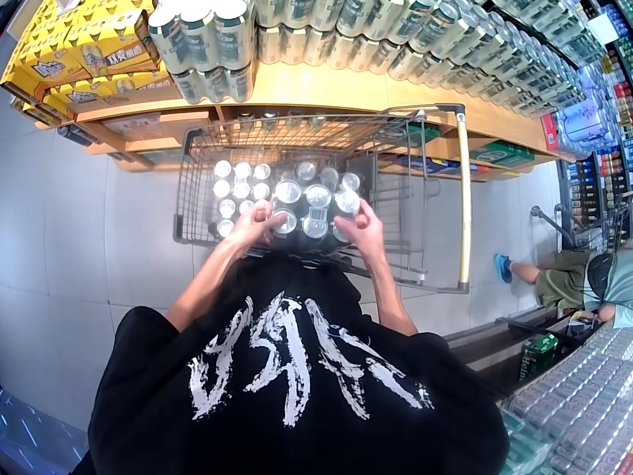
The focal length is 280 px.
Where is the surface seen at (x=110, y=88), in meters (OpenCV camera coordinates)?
(-0.528, -0.367, 0.477)

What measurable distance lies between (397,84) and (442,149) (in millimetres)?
522

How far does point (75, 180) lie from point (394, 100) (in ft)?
6.52

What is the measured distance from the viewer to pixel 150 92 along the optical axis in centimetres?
55.3

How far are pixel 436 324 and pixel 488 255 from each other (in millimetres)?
675

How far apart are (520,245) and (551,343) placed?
82.0cm

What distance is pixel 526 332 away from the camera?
1.36m

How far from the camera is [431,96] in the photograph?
76.9 cm

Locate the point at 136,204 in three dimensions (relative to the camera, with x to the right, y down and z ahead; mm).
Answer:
(-942, -162, 1218)

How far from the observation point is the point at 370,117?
73.2 cm

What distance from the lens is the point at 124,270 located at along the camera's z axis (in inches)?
48.99

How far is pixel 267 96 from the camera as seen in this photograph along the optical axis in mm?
697

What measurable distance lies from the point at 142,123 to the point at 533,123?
156.3cm

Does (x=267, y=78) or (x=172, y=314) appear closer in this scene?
(x=172, y=314)

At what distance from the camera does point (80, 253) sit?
133.5 centimetres

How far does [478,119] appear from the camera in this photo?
31.68 inches

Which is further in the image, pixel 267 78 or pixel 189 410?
pixel 267 78

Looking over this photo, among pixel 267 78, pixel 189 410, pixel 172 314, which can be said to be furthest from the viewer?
pixel 267 78

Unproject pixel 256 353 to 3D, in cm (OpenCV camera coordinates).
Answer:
(-6.9, 13.5, 29.5)

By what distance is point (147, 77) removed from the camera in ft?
1.57

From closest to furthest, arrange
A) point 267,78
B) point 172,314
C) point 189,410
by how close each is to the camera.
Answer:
point 189,410 < point 172,314 < point 267,78

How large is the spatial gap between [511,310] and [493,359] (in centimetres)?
74.0
